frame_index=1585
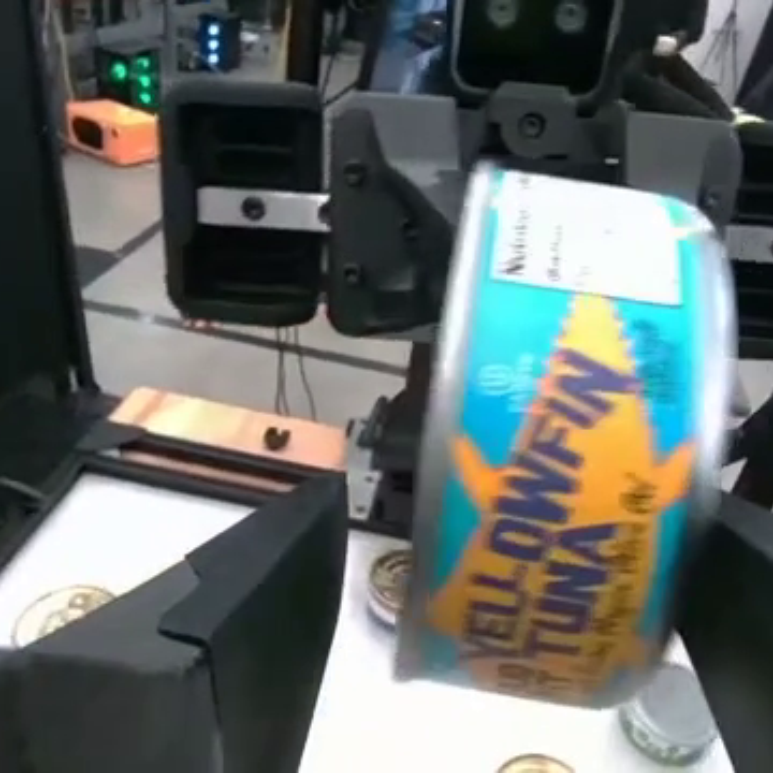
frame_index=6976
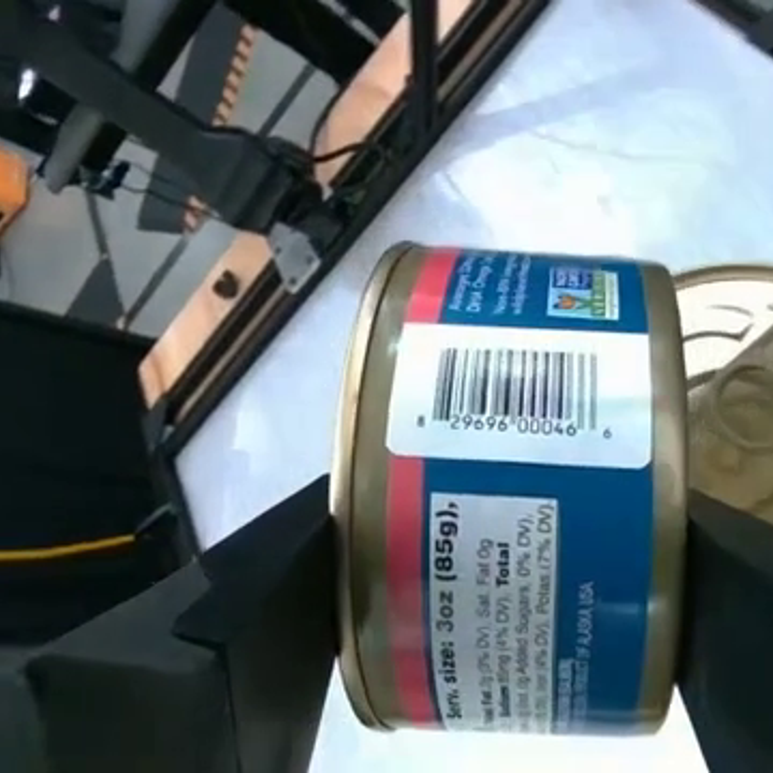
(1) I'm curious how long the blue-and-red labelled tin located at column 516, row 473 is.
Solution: About 2.8 inches
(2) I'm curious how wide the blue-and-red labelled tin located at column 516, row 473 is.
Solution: About 1.7 inches
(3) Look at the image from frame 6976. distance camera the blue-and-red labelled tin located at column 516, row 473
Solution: About 3.4 inches
